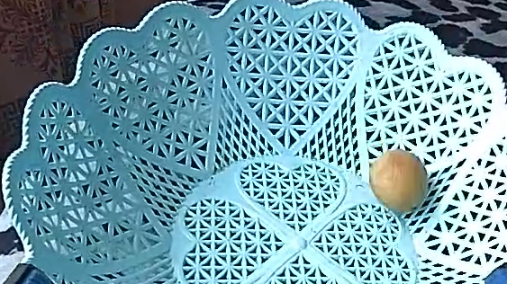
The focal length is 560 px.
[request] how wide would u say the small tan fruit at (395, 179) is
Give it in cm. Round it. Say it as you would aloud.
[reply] three centimetres
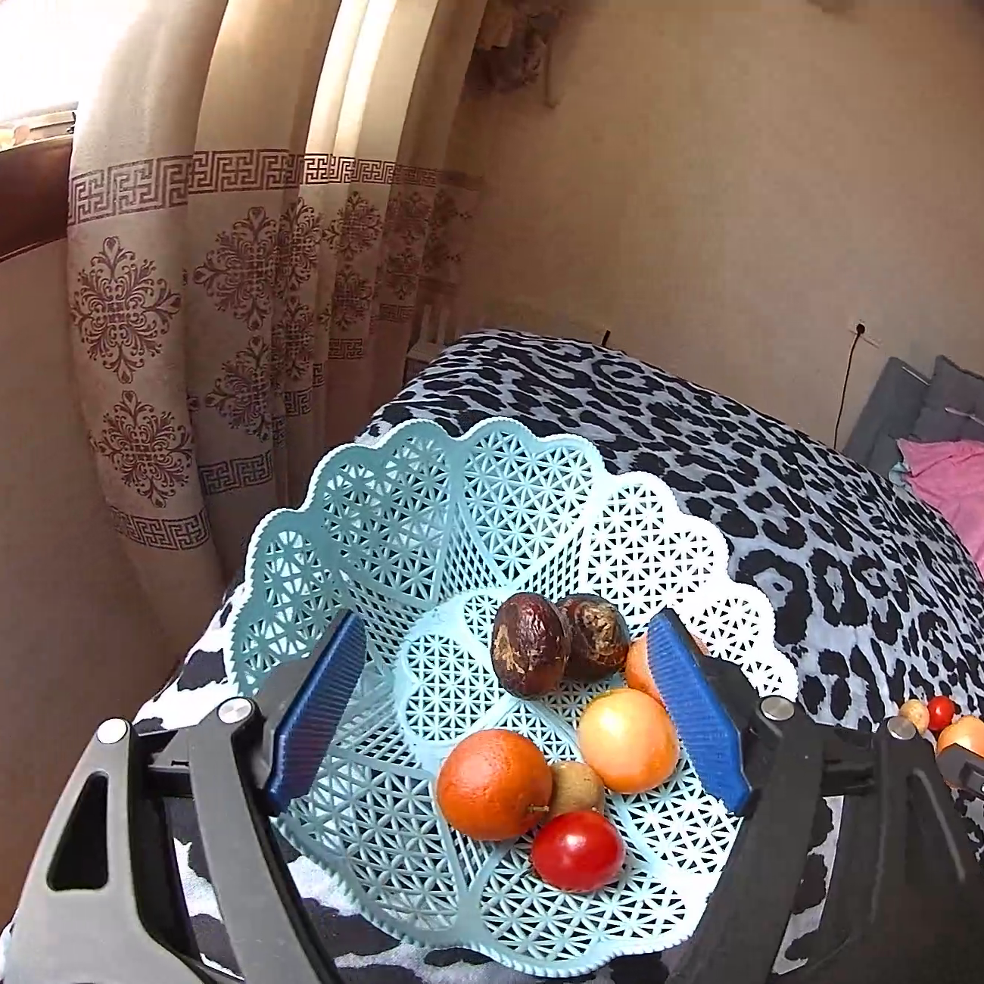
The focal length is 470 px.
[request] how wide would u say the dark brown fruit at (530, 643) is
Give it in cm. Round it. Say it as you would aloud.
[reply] three centimetres
